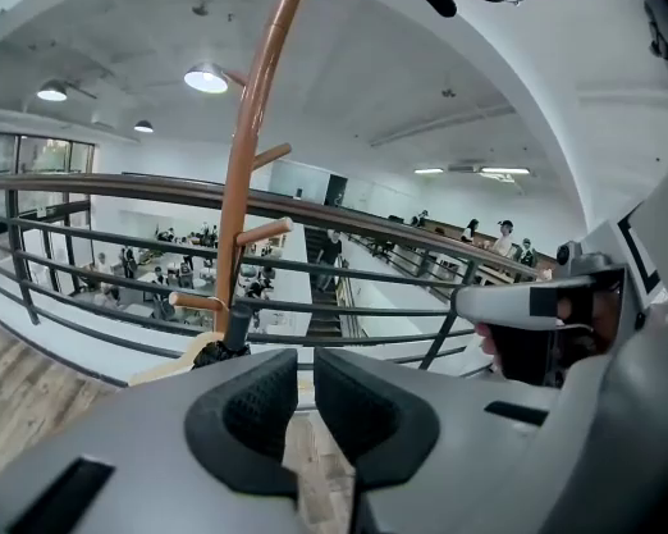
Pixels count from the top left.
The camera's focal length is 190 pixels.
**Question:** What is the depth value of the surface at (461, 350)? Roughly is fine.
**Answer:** 1.5 m

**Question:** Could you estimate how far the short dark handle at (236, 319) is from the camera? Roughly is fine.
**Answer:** 0.3 m

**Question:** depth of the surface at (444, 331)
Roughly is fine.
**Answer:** 1.2 m

